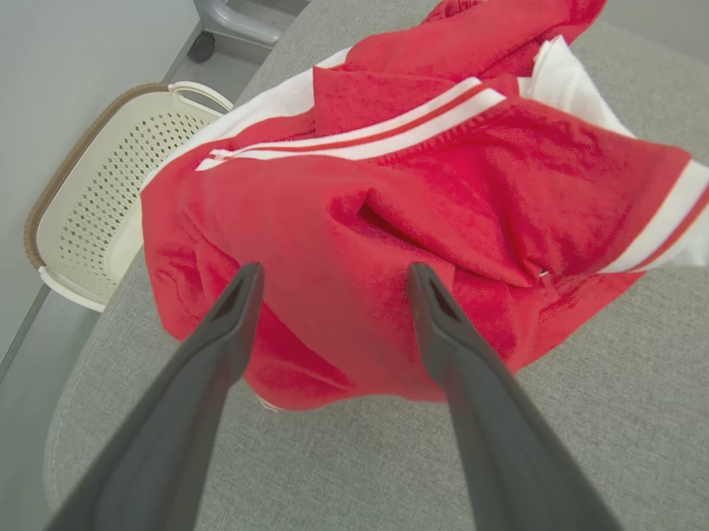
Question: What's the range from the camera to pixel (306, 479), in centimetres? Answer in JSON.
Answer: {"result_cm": 18.4}

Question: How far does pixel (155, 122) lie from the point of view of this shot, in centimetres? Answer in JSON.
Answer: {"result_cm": 51.2}

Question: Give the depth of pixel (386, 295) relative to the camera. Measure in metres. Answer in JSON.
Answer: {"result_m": 0.109}

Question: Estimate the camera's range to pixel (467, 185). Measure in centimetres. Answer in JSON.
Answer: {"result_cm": 16.2}

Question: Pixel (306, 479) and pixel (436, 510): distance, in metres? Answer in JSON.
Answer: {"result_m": 0.066}

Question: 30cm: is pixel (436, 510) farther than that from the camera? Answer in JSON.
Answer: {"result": false}

